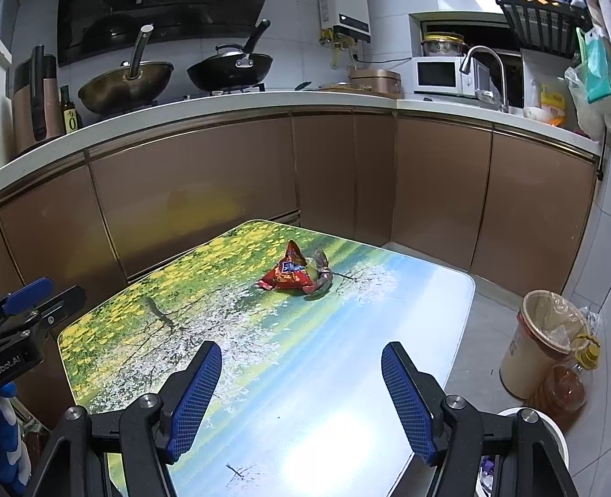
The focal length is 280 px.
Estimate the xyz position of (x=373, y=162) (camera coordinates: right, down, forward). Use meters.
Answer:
(0.285, -0.365, 1.099)

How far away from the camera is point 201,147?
2.020ft

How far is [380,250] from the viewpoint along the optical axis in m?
0.56

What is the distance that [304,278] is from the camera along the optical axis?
44.1 cm

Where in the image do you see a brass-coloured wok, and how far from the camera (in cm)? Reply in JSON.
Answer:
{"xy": [126, 84], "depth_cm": 54.8}

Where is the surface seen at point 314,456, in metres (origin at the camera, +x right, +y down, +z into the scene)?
(0.009, 0.198, 0.211)

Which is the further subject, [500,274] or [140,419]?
[500,274]

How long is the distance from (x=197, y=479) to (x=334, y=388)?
0.604 ft

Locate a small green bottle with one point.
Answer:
(71,119)

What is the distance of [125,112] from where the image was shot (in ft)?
2.15

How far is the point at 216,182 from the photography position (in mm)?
677

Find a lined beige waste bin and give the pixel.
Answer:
[538,350]

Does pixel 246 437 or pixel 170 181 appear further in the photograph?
pixel 170 181

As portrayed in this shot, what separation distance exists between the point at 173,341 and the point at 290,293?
20.3cm

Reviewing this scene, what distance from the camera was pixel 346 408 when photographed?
258 mm

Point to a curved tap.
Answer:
[504,85]

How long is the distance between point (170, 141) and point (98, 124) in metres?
0.18

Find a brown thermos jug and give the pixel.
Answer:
[34,104]

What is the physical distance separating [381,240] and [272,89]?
96.7cm

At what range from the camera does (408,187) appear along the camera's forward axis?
1.21 metres

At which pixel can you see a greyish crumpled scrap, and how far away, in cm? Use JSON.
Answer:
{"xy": [323, 267], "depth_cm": 46.1}

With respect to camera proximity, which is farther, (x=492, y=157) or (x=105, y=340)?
(x=492, y=157)

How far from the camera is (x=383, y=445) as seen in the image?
0.703 feet
